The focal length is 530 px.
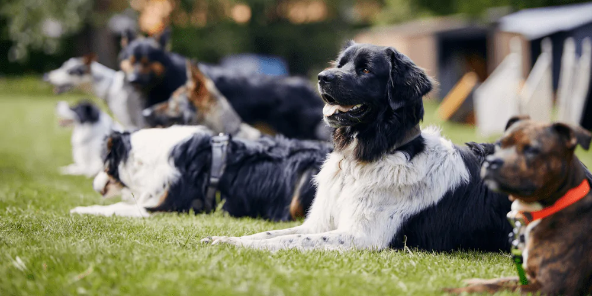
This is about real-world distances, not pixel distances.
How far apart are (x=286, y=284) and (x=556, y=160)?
137cm

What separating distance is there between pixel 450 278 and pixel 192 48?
87.0 feet

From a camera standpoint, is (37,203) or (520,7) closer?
(37,203)

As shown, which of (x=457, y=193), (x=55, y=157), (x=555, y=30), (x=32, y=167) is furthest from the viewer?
(x=555, y=30)

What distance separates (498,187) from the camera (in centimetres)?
241

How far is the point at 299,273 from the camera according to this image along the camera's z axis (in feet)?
9.07

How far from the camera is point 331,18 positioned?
31.9 metres

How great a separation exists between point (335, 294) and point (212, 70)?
21.2 ft

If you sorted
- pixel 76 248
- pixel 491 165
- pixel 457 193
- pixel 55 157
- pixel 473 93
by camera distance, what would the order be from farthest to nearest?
pixel 473 93 → pixel 55 157 → pixel 457 193 → pixel 76 248 → pixel 491 165

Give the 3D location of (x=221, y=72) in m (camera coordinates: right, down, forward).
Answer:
(-1.19, -1.20, 8.48)

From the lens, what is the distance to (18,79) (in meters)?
25.3

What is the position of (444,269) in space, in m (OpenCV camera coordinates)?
(0.86, 0.70, 3.09)

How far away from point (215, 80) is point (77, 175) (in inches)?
96.6

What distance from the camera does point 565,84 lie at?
35.4ft

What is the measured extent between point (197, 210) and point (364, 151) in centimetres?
197

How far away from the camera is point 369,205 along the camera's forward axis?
3.51 m

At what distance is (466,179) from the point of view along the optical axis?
360 centimetres

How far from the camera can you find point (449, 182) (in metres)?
3.58

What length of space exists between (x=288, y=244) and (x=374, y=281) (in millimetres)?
843

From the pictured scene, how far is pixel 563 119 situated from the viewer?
418 inches

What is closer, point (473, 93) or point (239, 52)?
point (473, 93)

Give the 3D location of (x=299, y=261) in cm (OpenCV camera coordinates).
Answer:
(2, 65, 304)

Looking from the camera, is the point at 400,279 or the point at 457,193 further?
the point at 457,193
